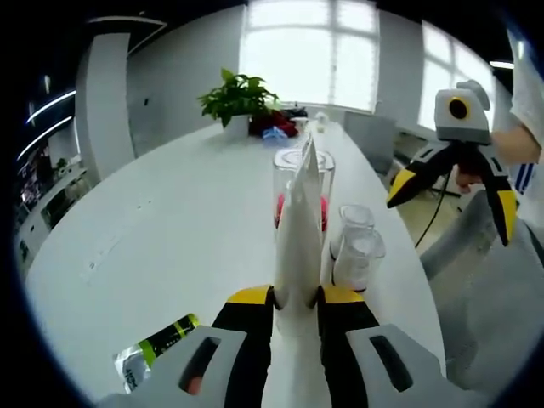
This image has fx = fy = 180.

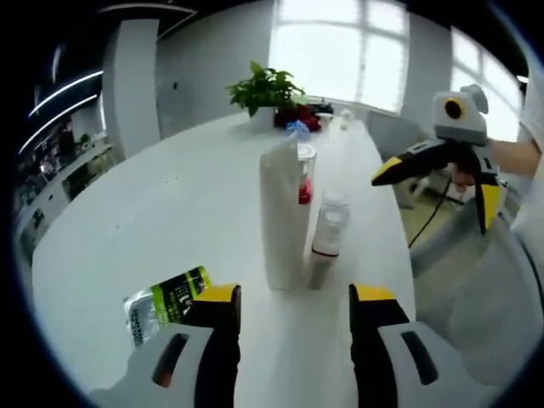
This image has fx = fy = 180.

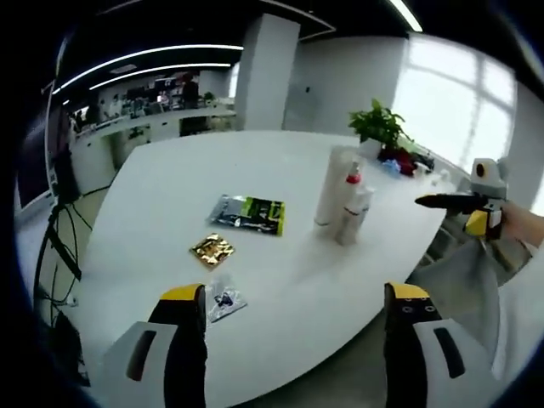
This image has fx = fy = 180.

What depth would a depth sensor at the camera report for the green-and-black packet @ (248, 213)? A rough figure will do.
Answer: Estimated at 390 millimeters.
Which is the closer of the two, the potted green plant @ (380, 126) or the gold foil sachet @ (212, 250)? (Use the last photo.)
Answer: The gold foil sachet, by the look of it.
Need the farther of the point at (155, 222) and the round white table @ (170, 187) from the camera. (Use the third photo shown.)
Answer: The round white table @ (170, 187).
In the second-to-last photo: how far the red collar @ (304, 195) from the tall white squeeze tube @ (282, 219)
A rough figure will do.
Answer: Looks like 50 millimeters.
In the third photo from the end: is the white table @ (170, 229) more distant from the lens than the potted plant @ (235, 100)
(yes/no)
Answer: no
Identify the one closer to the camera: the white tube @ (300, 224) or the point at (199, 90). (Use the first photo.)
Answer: That would be the white tube @ (300, 224).
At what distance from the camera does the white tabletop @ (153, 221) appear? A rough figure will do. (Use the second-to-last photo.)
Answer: Close to 301 millimeters.
